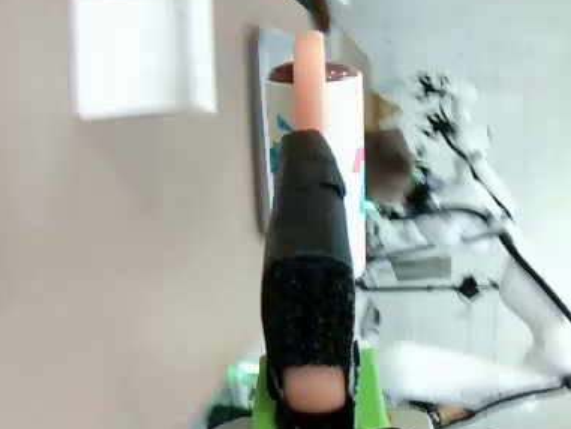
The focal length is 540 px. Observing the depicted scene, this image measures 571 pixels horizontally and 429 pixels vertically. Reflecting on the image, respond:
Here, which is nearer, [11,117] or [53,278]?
[11,117]

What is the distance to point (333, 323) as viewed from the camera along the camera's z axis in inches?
3.93

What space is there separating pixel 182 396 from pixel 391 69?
408.8cm

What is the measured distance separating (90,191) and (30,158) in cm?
7.8

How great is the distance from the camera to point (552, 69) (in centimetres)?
387.0

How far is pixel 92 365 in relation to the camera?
0.428 m

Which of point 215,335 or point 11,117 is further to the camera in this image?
point 215,335

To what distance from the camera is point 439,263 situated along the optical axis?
3207 millimetres

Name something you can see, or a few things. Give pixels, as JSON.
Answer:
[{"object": "roller", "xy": [318, 108]}]

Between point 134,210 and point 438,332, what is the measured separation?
4.068 m

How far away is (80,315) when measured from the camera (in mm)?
416

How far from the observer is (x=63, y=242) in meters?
0.399

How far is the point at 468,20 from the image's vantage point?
403.8 cm

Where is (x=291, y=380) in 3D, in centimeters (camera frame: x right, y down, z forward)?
(0.1, 3.3, 10.4)

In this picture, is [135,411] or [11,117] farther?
[135,411]

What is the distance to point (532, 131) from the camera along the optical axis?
3.991 meters

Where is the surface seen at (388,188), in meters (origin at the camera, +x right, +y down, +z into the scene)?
(0.194, -0.051, 1.007)

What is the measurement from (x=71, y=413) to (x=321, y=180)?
36.8 cm
